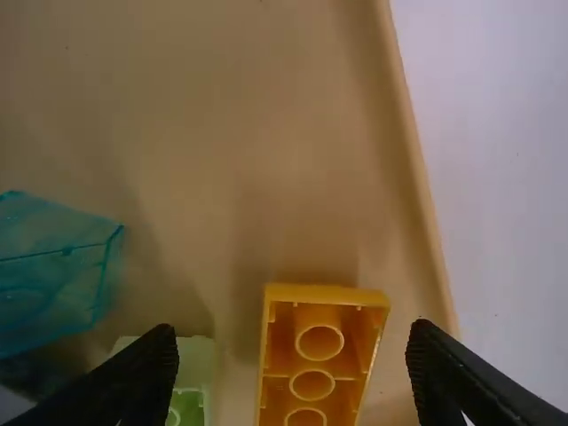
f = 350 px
Query: Across and up/down, how far is the tray near (285, 159) from where the TCP is pointing?
A) 2 millimeters to the left, 45 millimeters down
B) 2 millimeters to the left, 45 millimeters up
Result: B
Query: Estimate the left/right move needed to align the gripper with the orange block near (315, 377). (in millimeters)
Result: 6 millimeters to the right
Query: Is the tray near (285, 159) beyond where the jaws end up after a 11 millimeters advance along their pointing direction?
A) No
B) Yes
Result: B
Query: Let me know the depth of the orange block near (315, 377).
A) 187 millimeters
B) 101 millimeters
Result: B
Query: vertical offset, wrist-cam image, gripper line to the orange block near (315, 377)
(in millimeters)
Result: 14 millimeters down
